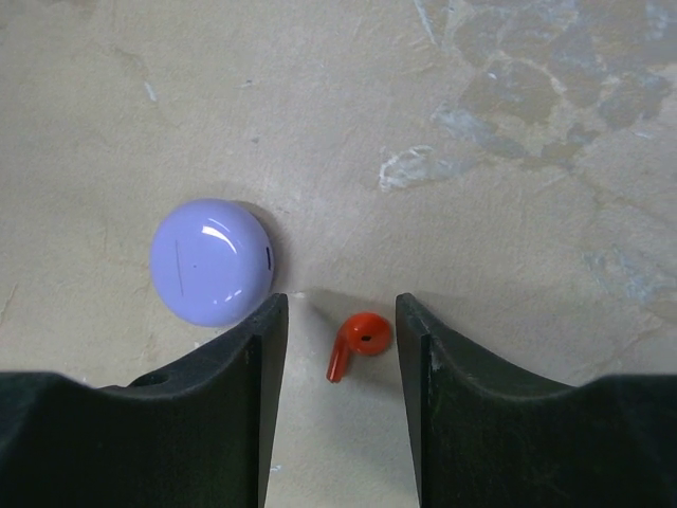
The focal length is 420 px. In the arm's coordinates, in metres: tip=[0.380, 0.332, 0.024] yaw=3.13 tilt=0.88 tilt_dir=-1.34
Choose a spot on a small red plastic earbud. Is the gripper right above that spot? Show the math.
Small red plastic earbud: pixel (365, 333)
Where the gripper would land: (349, 299)
Error right in the image: about 0.007 m
Error up in the image: about -0.011 m
Image right, in the arm's axes = (cos(yaw), sin(yaw)) = (cos(3.13), sin(3.13)) = (-1.000, 0.012)
Image up, in the arm's axes = (-sin(yaw), cos(yaw)) = (-0.012, -1.000)
Move = error right * image right + error up * image up = 0.007 * (-1.000, 0.012) + (-0.011) * (-0.012, -1.000) = (-0.007, 0.011) m
New position = tip + move = (0.380, 0.332) + (-0.007, 0.011) = (0.373, 0.343) m
Distance to move = sqrt((-0.007)^2 + 0.011^2) = 0.013 m
Lined up (within 0.02 m)? 0.013 < 0.02, so yes
